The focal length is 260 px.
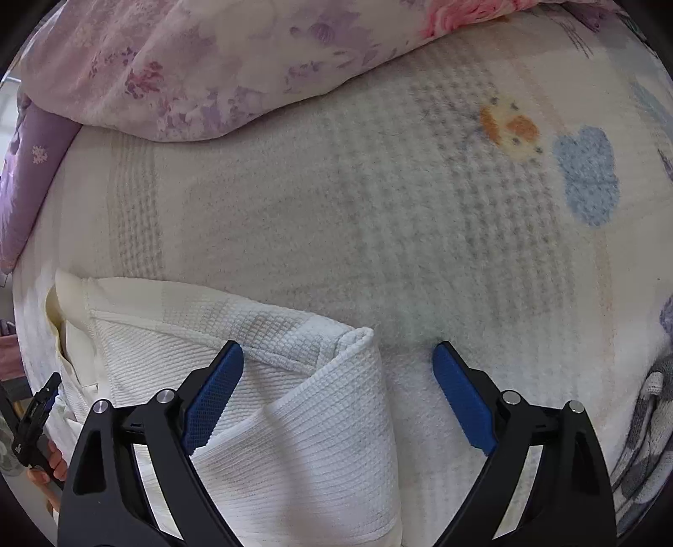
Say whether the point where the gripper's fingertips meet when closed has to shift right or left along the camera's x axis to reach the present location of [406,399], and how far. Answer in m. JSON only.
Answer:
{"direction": "right", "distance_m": 0.028}

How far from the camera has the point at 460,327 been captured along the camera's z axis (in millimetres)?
91

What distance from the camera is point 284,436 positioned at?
0.094 metres

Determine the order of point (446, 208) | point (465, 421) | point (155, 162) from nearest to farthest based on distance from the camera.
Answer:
point (465, 421)
point (446, 208)
point (155, 162)

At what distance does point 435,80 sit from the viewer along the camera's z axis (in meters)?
0.089

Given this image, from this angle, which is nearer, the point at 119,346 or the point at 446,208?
the point at 446,208

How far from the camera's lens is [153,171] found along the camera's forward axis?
0.384 ft

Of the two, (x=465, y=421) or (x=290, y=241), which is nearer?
(x=465, y=421)

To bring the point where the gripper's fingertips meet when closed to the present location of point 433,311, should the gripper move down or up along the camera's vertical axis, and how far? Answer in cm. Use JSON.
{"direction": "up", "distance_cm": 2.2}

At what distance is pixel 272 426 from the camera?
9.6cm

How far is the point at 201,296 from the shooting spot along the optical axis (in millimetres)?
108

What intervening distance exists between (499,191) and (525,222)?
0.017 meters

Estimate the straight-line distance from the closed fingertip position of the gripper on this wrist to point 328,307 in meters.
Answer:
0.038

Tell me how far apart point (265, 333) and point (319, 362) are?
0.025m

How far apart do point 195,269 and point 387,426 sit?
10.9 cm

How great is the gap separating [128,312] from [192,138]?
0.106m

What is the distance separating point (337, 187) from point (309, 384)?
0.251 feet

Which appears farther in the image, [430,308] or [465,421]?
[430,308]

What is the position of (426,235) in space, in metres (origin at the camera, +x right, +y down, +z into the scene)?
(0.034, -0.014, 0.093)

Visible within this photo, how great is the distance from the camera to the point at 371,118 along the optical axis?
0.314ft

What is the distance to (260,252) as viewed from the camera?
0.104m

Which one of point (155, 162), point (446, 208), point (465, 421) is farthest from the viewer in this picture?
point (155, 162)

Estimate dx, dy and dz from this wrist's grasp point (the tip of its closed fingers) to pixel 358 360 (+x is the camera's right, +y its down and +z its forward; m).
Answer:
(0.007, -0.006, -0.041)

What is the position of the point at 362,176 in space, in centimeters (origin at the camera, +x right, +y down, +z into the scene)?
(1.0, -3.8, 9.7)

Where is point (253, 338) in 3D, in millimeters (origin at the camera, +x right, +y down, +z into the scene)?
(-35, 27, 102)

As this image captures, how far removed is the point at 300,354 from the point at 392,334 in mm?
36

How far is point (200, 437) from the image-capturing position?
0.203 feet
